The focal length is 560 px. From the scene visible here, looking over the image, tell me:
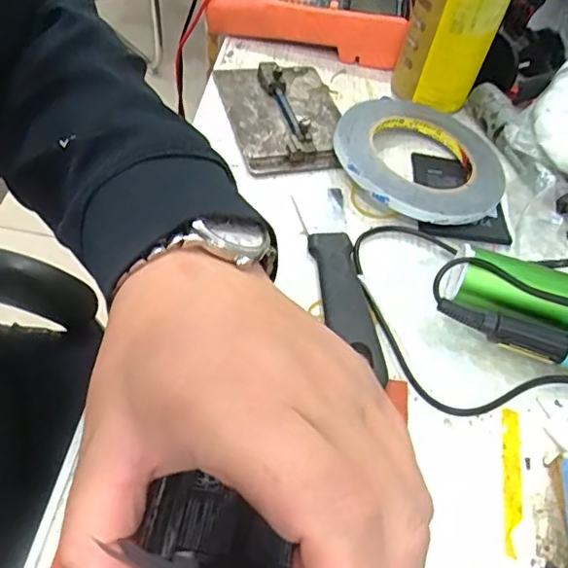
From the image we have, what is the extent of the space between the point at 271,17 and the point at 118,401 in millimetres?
403

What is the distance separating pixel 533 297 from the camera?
1.022 feet

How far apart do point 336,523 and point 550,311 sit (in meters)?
0.23

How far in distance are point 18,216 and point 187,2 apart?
82.93 inches

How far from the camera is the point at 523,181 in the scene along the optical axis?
407 mm

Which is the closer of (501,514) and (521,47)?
(501,514)

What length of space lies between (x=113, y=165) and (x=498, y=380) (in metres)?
0.23

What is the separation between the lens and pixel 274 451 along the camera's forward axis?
5.68 inches

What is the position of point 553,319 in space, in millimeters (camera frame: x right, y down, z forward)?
(152, 20, 315)

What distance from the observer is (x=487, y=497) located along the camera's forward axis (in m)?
0.27

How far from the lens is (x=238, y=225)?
0.23 meters

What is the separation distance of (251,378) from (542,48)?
0.45m

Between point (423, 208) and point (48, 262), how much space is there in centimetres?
31.0

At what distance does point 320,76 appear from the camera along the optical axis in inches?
18.91

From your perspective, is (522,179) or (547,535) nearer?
(547,535)

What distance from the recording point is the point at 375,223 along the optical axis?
0.38m

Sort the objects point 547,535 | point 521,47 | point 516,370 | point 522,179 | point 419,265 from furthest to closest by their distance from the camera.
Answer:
1. point 521,47
2. point 522,179
3. point 419,265
4. point 516,370
5. point 547,535

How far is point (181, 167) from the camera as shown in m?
0.24

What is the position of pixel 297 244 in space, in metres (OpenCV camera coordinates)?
(0.009, -0.026, 0.367)

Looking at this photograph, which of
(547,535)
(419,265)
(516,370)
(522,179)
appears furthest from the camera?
(522,179)

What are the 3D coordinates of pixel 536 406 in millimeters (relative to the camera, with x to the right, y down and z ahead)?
(136, 66, 302)

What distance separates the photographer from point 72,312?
0.50 metres

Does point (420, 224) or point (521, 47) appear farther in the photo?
point (521, 47)
